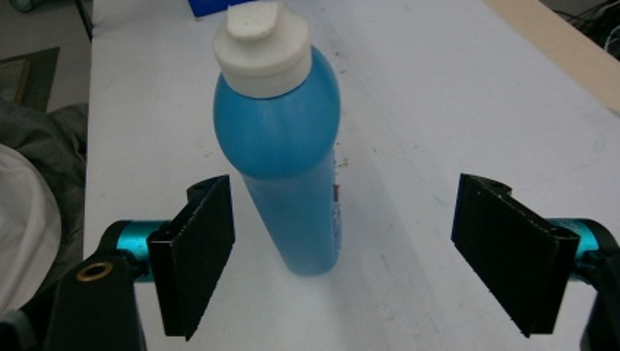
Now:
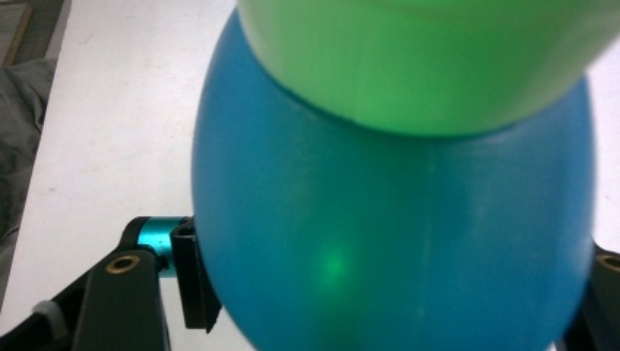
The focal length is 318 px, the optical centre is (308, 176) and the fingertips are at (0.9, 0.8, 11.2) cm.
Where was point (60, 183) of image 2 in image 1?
[107, 189]
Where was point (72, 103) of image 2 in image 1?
[106, 133]
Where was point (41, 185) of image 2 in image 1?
[94, 192]
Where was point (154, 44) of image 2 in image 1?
[160, 82]
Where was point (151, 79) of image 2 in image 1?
[162, 108]
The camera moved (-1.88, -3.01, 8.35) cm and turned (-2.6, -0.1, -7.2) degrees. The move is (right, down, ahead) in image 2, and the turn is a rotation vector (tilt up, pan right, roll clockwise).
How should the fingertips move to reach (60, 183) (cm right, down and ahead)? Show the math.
Match in image 1: (107, 189)
Lens distortion: small
Corrected for the turn = (107, 189) rotated by (2.6, 0.1, 7.2) degrees = (108, 149)
Parallax in x = 108 − 60 = 48 px
Pixels from centre = 108 − 308 = -200 px
Depth = (focal length × move right − pixels from centre × move ahead) / parallax = (318 × (-1.88) − (-200) × 8.35) / 48 = (-597.84 − (-1670)) / 48 = 1072.16 / 48 = 22.3 cm
Right of the camera ≈ -17.6 cm
Down from the camera ≈ 0.5 cm
Offset = (right, down, depth) − fingertips = (-17.6, 0.5, 22.3) − (0.9, 0.8, 11.2) = (-18.5, -0.3, 11.1) cm
Between the fingers? no
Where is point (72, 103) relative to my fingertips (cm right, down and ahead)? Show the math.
Match in image 1: (106, 133)
Lens distortion: small
Corrected for the turn = (106, 133) rotated by (2.6, 0.1, 7.2) degrees = (113, 93)
Parallax in x = 113 − 72 = 41 px
Pixels from centre = 113 − 308 = -195 px
Depth = (focal length × move right − pixels from centre × move ahead) / parallax = (318 × (-1.88) − (-195) × 8.35) / 41 = (-597.84 − (-1628.25)) / 41 = 1030.41 / 41 = 25.1 cm
Right of the camera ≈ -18.9 cm
Down from the camera ≈ -5.8 cm
Offset = (right, down, depth) − fingertips = (-18.9, -5.8, 25.1) − (0.9, 0.8, 11.2) = (-19.8, -6.6, 13.9) cm
Between the fingers? no
